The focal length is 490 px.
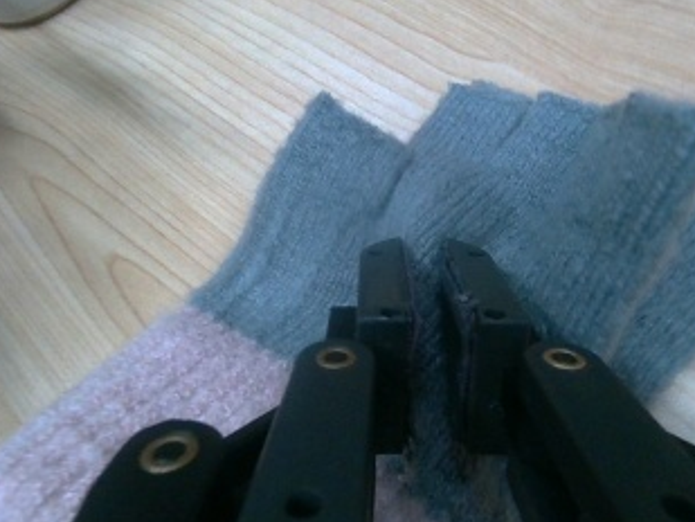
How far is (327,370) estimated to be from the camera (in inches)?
2.60

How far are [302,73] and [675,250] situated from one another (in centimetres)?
13.0

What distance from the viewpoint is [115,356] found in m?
0.114

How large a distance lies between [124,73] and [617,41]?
0.579 ft

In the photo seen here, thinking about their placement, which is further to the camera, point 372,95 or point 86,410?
point 372,95

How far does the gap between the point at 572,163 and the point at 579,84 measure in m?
0.057

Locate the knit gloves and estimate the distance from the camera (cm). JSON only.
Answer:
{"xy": [525, 169], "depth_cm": 11.5}

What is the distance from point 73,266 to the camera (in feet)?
0.514

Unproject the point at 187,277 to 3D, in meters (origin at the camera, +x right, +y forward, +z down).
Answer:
(-0.047, 0.148, 0.005)

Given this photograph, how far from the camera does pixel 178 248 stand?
152mm

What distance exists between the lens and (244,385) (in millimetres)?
98

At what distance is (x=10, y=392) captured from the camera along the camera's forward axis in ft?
0.468

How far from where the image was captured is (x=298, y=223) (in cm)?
11.7

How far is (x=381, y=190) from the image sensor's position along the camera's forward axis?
12.0 centimetres

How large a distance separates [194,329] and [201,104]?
9.9 centimetres

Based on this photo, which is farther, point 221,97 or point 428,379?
point 221,97

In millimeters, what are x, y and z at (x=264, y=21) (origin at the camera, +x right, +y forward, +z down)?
(-32, 188, -92)

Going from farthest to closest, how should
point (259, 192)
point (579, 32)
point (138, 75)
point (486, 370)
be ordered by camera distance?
point (138, 75), point (579, 32), point (259, 192), point (486, 370)
